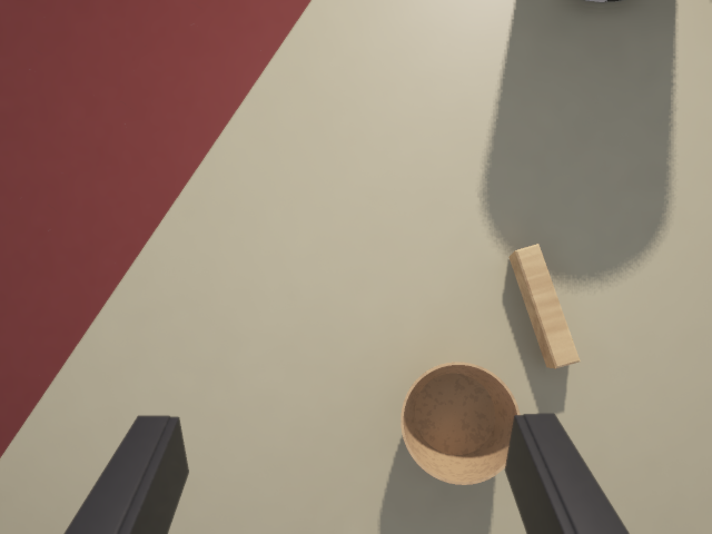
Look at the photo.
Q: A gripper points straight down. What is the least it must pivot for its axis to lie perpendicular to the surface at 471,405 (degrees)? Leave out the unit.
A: 0
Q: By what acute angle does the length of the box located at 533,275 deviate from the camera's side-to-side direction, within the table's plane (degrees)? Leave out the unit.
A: 74
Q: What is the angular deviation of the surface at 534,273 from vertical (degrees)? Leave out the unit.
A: 90
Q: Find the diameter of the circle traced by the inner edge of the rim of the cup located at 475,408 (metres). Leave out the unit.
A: 0.044
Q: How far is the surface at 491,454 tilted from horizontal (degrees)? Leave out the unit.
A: 79
